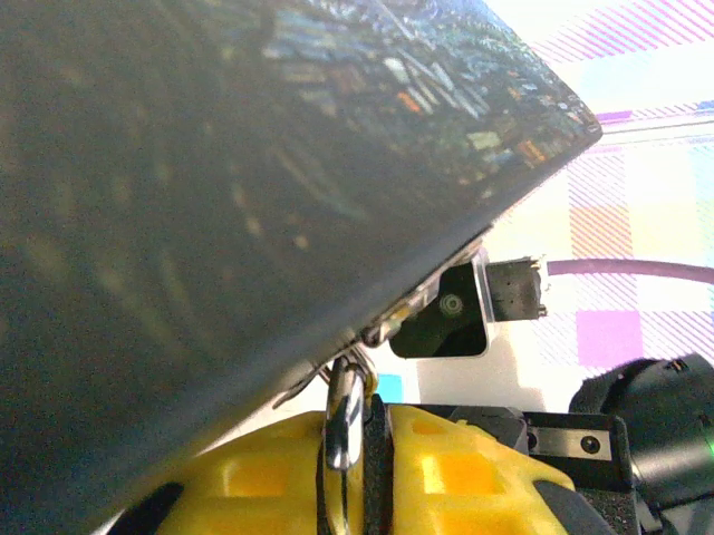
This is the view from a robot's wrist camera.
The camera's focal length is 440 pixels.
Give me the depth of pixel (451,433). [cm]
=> about 7.9 cm
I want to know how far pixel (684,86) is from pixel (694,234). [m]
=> about 0.220 m
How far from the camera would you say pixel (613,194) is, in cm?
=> about 72.0 cm
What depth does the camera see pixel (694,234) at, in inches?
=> about 26.1 in
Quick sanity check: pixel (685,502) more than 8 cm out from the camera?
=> yep
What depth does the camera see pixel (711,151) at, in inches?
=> about 27.0 in
